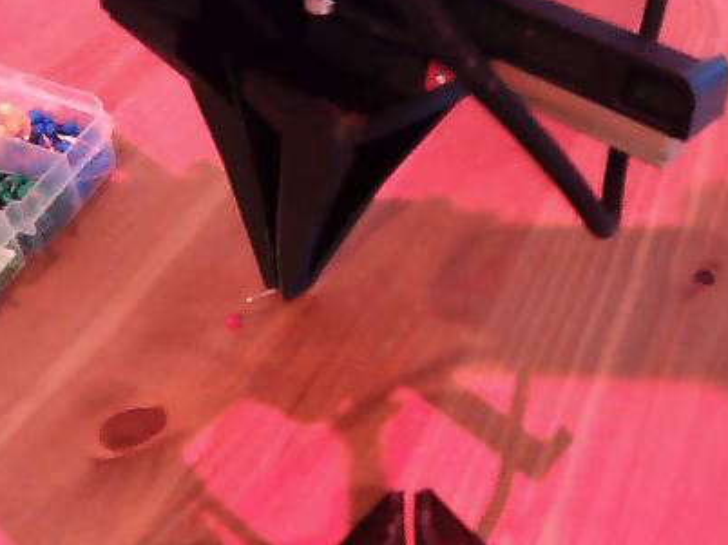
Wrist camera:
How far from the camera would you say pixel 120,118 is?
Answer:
About 27.2 cm.
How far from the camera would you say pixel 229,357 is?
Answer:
About 21.4 cm.
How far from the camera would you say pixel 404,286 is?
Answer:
About 23.3 cm.
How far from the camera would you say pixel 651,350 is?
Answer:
About 22.2 cm.
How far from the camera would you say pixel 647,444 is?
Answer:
About 20.3 cm.
